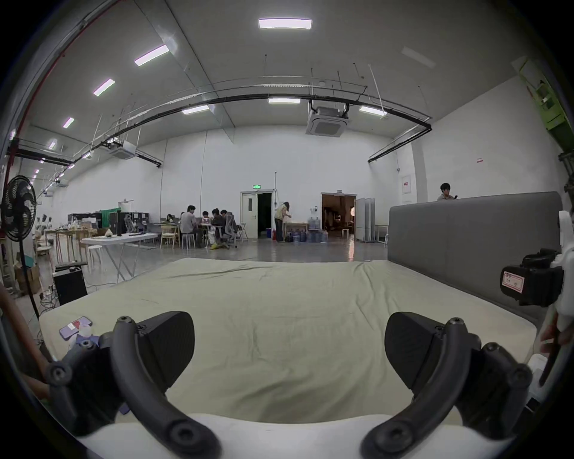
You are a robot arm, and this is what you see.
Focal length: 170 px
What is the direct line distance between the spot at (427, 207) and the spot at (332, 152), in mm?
Around 7332 mm.
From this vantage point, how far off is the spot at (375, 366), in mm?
Around 305 mm.
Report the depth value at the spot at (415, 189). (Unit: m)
Around 6.163 m.
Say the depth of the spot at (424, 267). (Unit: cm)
Around 91.3 cm.
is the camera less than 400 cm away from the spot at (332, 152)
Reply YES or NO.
NO.
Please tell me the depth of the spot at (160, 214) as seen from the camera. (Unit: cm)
Around 715.9 cm.
